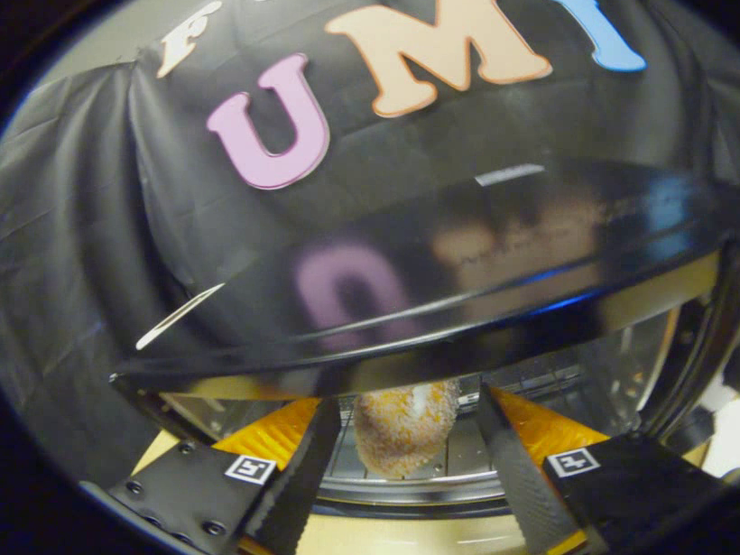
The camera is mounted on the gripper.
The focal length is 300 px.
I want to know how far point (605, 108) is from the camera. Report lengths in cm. roughly 33.9 cm
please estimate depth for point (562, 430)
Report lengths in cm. roughly 7.8 cm
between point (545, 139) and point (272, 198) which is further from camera point (272, 198)
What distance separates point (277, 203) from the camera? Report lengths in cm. roughly 60.2 cm
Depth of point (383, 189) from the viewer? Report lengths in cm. roughly 53.9 cm
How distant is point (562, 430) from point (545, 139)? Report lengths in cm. roughly 55.0 cm
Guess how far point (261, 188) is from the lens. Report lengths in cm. roughly 59.3 cm
